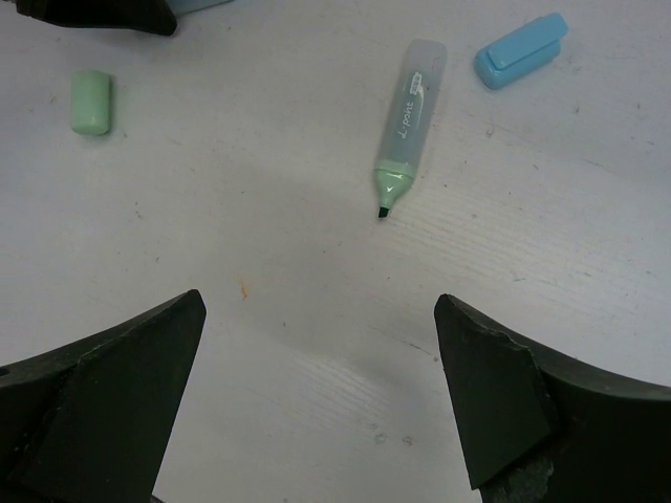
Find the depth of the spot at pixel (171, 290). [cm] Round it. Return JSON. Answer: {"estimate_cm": 26}
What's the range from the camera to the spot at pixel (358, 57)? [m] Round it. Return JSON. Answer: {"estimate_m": 0.25}
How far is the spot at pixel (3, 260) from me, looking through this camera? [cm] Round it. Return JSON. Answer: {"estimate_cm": 29}
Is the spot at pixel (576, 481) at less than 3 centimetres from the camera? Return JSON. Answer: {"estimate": false}
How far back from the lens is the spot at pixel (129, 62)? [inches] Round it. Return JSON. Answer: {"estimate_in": 11}
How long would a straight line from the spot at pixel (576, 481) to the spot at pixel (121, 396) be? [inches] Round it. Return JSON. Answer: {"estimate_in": 4}
